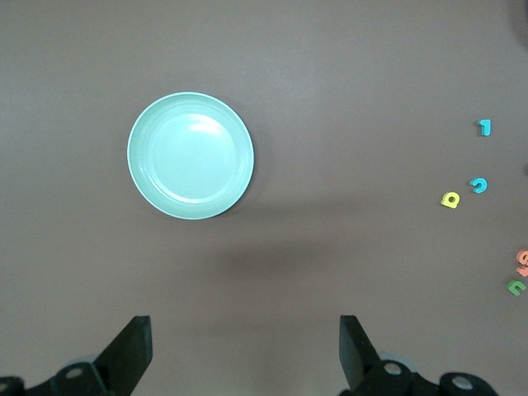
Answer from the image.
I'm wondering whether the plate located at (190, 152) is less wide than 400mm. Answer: yes
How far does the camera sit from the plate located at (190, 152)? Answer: 51cm
